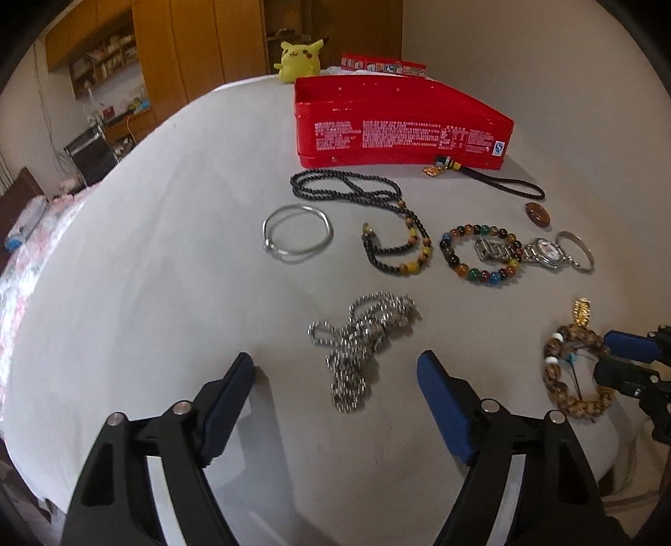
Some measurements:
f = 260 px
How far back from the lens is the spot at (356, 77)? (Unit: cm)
32.1 cm.
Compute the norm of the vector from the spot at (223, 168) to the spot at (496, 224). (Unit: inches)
10.8 in
